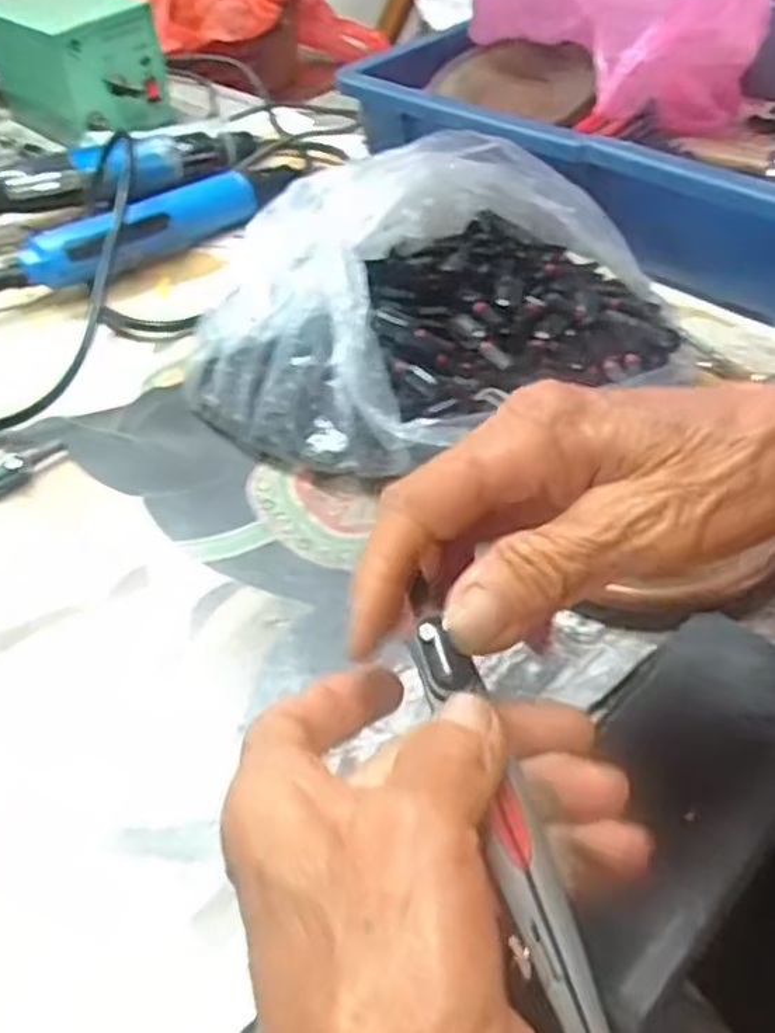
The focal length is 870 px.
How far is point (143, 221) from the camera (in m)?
0.56
